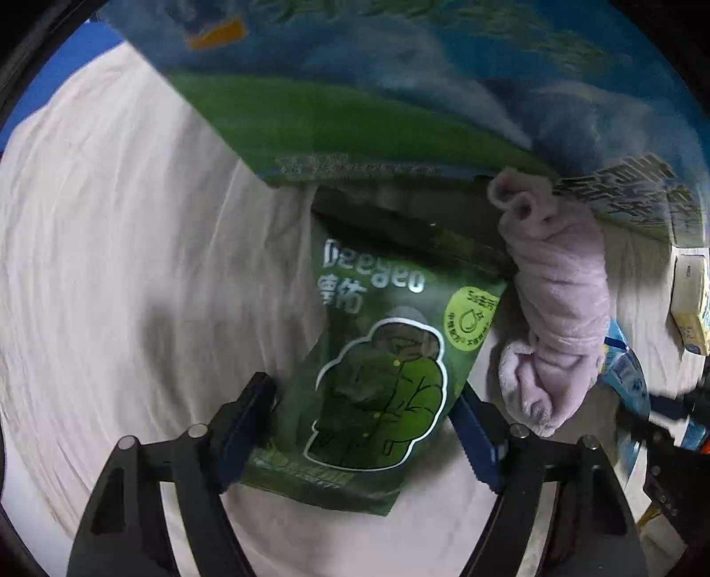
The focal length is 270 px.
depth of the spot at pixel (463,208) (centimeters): 12.3
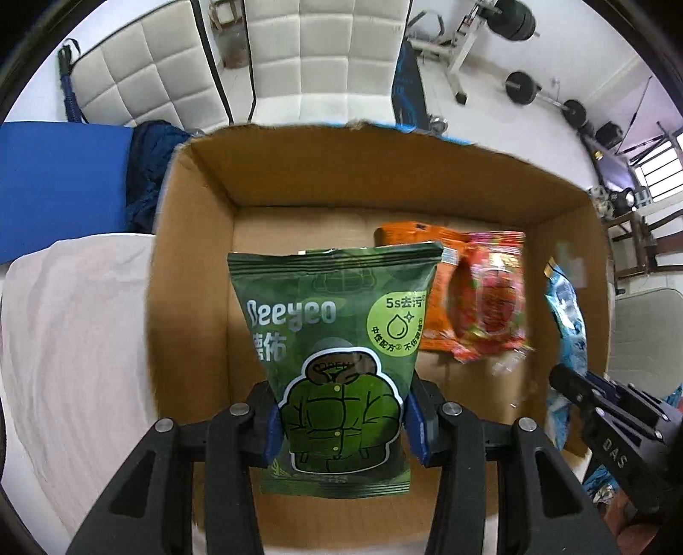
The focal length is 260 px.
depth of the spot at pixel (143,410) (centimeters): 20.0
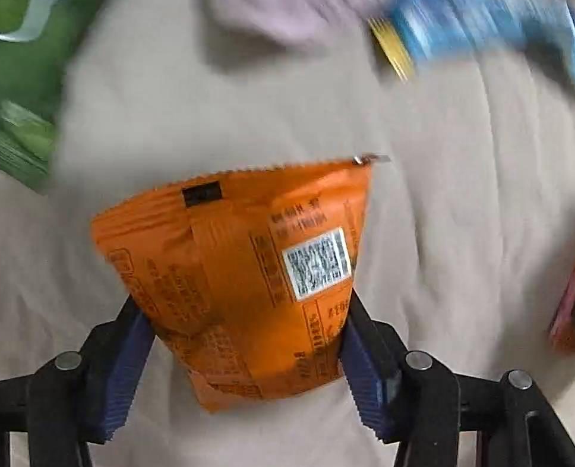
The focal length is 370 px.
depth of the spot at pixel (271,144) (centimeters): 12.0
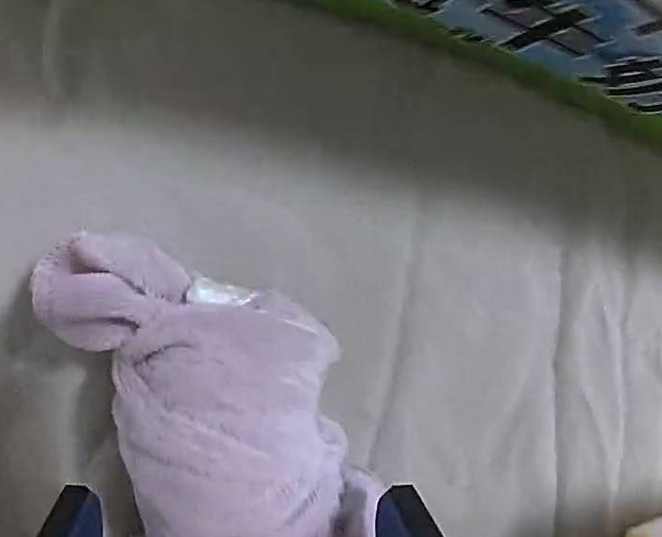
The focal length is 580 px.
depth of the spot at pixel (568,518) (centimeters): 23.0
